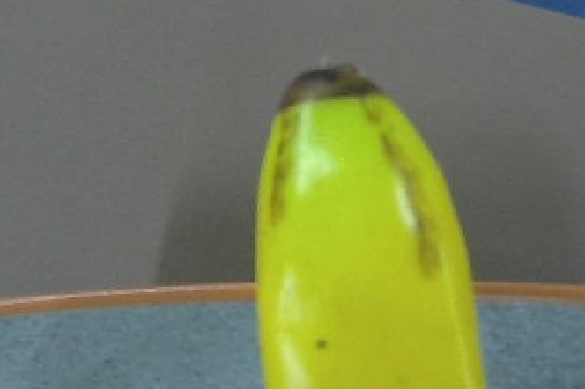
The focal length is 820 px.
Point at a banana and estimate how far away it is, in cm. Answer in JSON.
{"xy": [374, 379], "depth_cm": 13.5}
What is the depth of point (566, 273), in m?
0.245
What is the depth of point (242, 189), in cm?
25.3
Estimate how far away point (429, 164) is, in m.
0.144
